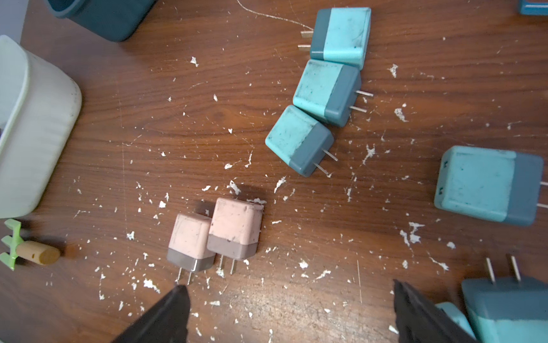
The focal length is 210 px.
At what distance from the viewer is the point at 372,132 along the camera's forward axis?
18.3 centimetres

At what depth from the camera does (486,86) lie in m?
0.157

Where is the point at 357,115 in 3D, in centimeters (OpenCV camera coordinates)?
(7.5, -4.7, 19.0)

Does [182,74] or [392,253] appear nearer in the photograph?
[392,253]

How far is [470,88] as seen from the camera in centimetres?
16.1

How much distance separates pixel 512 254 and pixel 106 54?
51.9 centimetres

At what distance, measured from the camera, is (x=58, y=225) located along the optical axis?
0.334m

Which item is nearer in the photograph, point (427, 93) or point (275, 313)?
point (427, 93)

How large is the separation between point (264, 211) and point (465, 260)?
161 mm

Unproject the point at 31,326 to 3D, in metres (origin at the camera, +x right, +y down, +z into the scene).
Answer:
(-0.360, 0.215, 0.328)

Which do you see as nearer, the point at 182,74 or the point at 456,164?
the point at 456,164

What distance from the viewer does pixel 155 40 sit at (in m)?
0.306

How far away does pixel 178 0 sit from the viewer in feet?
0.980

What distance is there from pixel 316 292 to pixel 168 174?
0.206 m

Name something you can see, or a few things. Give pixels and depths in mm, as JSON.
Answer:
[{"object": "lone teal plug", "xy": [491, 185], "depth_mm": 128}]

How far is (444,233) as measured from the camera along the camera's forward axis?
6.08 inches

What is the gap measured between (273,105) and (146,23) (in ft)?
0.809

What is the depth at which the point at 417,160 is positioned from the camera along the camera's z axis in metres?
0.168
